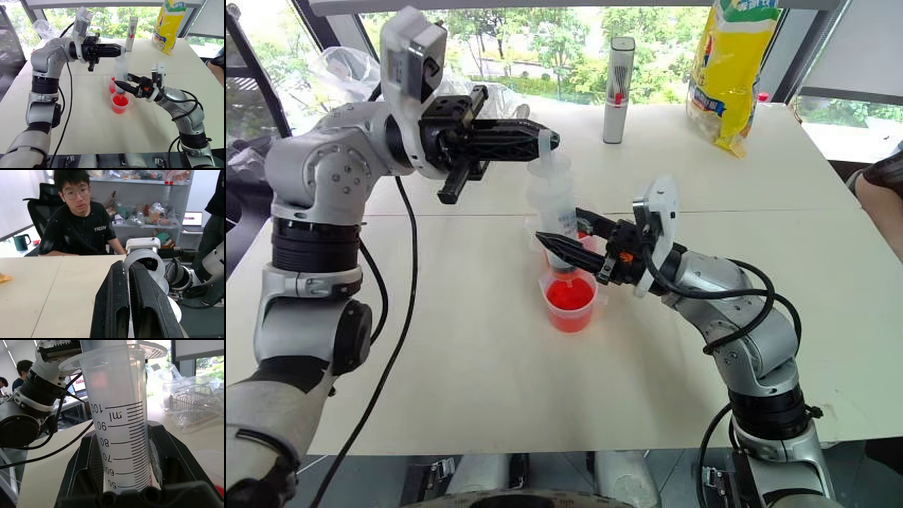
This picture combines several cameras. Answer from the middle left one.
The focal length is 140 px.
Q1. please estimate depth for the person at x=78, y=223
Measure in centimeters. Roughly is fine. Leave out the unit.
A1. 87

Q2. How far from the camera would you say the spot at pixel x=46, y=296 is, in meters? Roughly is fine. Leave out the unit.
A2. 0.44

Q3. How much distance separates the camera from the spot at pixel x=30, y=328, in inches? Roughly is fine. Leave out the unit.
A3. 13

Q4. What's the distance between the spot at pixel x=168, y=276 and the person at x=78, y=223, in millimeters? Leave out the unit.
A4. 718

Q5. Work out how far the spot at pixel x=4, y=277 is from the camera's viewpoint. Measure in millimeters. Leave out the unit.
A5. 483

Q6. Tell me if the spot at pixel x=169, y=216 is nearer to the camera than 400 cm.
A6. yes

